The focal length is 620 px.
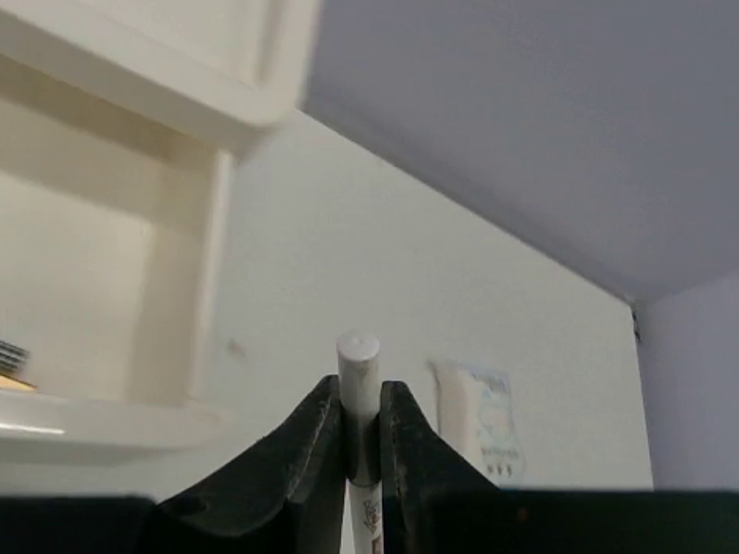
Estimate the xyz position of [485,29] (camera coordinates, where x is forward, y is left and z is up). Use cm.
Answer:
(54.7, -10.1, 21.5)

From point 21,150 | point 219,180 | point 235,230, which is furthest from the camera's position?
point 235,230

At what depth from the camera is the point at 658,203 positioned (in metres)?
0.738

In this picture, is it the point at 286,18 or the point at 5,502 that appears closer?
the point at 5,502

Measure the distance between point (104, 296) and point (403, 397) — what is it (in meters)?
0.181

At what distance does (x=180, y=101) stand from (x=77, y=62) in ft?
0.108

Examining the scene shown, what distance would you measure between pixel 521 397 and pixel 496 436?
0.402ft

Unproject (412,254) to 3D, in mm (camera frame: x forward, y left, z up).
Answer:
(644, -45, 23)

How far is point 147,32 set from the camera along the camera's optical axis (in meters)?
0.225

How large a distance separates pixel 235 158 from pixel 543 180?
53.9 centimetres

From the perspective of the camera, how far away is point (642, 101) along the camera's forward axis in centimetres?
60.0

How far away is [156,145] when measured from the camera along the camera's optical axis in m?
0.294

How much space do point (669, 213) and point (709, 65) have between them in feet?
0.770

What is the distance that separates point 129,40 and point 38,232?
9.2 cm

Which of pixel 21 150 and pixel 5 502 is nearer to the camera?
pixel 5 502

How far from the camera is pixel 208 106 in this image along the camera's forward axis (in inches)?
8.76

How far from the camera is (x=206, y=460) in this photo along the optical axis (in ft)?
1.402

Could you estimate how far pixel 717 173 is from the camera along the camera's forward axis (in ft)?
2.232

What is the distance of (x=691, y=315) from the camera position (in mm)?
891

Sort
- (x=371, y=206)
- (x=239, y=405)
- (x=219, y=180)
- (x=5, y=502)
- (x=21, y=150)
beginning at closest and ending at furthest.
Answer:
1. (x=5, y=502)
2. (x=219, y=180)
3. (x=21, y=150)
4. (x=239, y=405)
5. (x=371, y=206)

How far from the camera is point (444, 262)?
67.2 cm

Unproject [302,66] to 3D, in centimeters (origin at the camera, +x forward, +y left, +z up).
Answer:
(24.8, 2.6, 8.2)

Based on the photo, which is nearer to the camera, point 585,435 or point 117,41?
point 117,41
